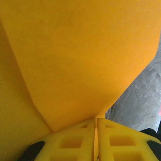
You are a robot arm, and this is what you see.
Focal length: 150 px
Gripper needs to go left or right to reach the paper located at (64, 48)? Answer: That's left.
